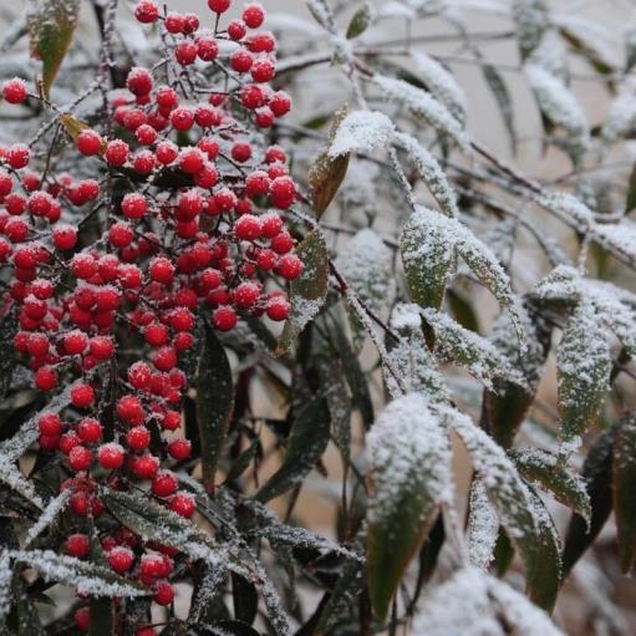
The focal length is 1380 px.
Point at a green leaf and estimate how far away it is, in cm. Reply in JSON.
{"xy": [401, 492], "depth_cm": 35.2}
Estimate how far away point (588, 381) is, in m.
0.451
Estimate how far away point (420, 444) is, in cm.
35.8
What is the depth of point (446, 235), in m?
0.414
